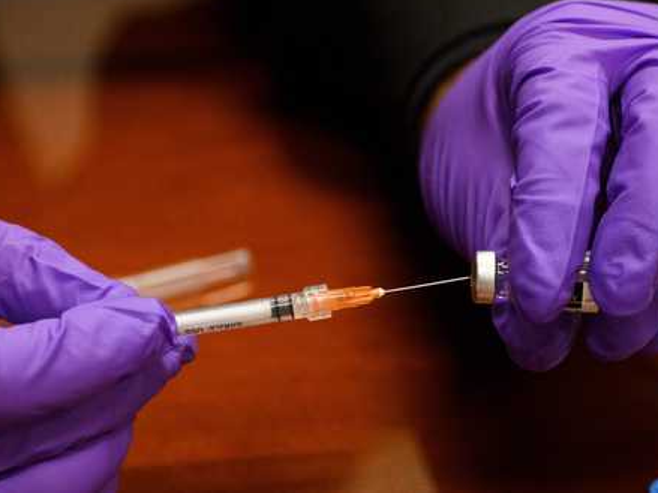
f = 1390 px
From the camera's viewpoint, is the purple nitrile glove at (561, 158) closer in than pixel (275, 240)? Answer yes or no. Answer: Yes.
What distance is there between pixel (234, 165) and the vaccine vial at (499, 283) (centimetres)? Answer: 16.2 cm.
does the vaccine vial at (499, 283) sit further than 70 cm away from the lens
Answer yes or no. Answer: No.
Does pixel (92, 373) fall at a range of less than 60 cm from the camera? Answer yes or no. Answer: Yes.
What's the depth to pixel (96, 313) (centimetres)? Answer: 36.7 cm.
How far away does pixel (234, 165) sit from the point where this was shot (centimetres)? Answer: 51.9 cm.
